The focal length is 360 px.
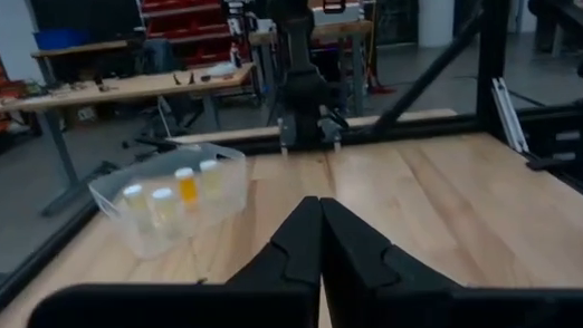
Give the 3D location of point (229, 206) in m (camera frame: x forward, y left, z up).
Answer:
(0.547, 0.093, -0.065)

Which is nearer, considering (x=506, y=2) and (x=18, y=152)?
(x=506, y=2)

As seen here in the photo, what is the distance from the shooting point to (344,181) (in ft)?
2.021

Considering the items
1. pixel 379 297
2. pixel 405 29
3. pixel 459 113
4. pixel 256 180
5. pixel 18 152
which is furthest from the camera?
pixel 405 29

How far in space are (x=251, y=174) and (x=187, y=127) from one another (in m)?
3.363

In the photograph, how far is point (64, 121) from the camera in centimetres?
469.1

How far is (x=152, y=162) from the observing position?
581mm

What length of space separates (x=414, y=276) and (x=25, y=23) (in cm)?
548.3

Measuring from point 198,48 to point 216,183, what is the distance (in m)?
4.028

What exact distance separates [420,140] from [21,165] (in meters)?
4.090

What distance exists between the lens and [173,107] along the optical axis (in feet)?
12.296

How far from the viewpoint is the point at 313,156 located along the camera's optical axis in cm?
73.3

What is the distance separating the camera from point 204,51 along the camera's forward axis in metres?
4.224

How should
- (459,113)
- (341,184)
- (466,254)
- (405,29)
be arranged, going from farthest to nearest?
(405,29) → (459,113) → (341,184) → (466,254)

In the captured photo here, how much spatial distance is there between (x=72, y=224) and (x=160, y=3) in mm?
4245

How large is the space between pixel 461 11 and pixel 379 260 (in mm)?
6117

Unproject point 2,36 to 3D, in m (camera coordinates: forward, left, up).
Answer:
(4.167, 3.389, 1.501)

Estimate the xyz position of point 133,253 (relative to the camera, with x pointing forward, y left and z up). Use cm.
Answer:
(48.3, 21.1, -12.0)

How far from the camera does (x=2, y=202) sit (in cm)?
280.0

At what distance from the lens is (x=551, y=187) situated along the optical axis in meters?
0.518

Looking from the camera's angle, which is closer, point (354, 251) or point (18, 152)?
point (354, 251)

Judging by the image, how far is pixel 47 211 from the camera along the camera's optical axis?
2.509 m

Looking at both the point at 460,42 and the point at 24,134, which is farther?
the point at 24,134
